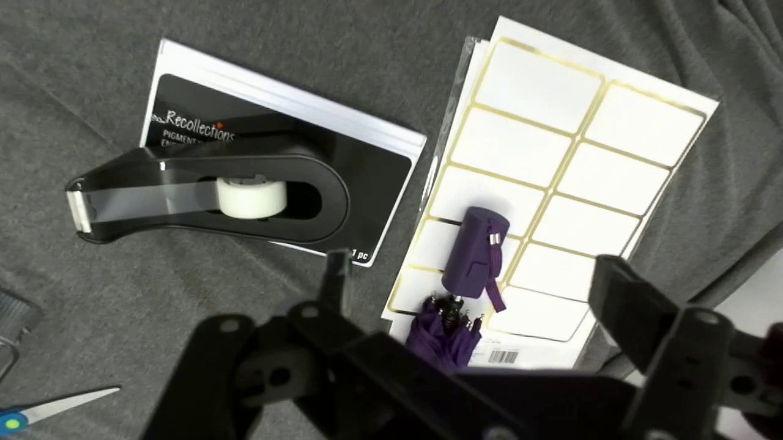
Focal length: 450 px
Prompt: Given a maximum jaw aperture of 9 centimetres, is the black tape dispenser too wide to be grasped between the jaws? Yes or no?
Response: No.

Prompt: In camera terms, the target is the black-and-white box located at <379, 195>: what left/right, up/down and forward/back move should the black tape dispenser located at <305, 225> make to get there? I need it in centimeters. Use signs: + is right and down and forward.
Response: [4.8, -2.5, 6.9]

